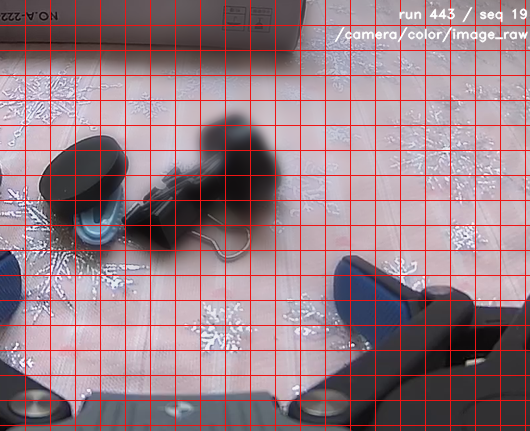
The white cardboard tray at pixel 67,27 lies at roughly 237 millimeters from the camera.
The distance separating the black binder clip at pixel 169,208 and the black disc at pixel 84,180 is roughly 30 millimeters.
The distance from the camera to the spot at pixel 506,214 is 198 millimeters.
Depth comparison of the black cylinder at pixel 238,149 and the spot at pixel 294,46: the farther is the spot at pixel 294,46.
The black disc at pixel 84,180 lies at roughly 156 millimeters from the camera.
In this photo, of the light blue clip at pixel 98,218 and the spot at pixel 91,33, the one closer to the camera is the light blue clip at pixel 98,218.
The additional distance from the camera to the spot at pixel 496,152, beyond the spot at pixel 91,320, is 88 millimeters.
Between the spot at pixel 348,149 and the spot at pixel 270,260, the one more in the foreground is the spot at pixel 270,260.
